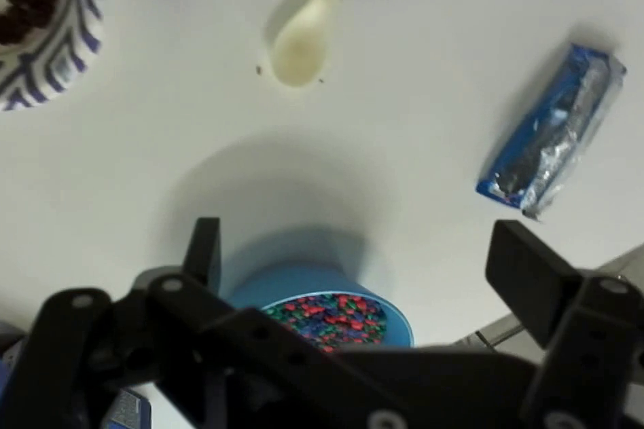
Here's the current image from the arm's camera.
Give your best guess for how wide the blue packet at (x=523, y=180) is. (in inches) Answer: 2.0 in
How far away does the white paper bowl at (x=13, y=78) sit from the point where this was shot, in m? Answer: 0.277 m
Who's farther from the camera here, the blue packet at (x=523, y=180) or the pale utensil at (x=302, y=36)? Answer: the blue packet
